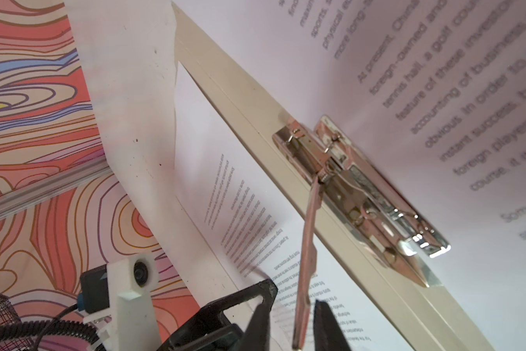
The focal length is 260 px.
To line the gripper up with the metal clip at (366,185) in its own frame, it must move one inch up.
